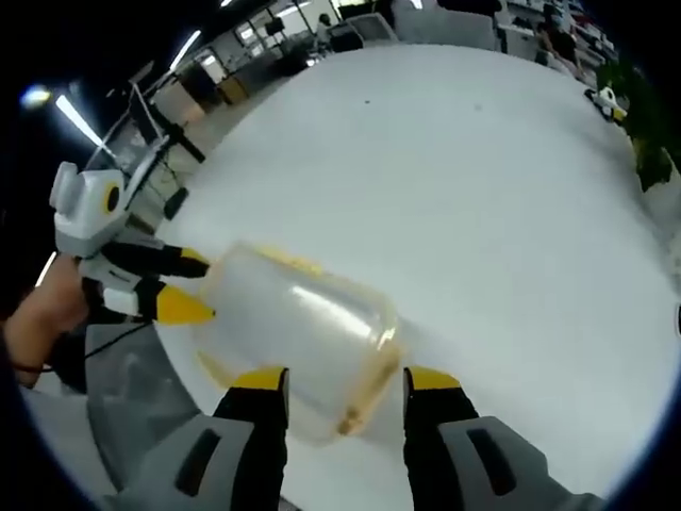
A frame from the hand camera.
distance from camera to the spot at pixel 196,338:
26.2 centimetres
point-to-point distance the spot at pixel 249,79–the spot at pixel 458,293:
512.3 centimetres
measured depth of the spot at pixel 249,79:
311.7 centimetres
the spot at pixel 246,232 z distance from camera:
30.9 centimetres
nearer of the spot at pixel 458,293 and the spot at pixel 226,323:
the spot at pixel 458,293
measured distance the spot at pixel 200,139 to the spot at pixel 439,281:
445.7 centimetres
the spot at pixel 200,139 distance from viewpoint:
300.8 centimetres
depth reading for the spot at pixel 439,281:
18.7 centimetres
